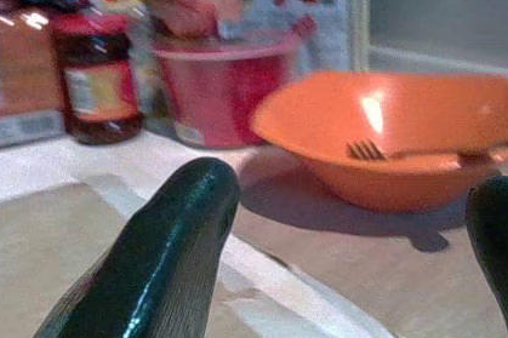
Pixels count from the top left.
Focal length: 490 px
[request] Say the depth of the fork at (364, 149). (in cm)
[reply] 37.1
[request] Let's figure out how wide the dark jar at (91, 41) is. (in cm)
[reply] 5.9
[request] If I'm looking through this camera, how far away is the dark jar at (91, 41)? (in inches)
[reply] 15.6
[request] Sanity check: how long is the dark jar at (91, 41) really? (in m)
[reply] 0.108
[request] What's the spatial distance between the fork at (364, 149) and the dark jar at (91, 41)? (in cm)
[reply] 23.7
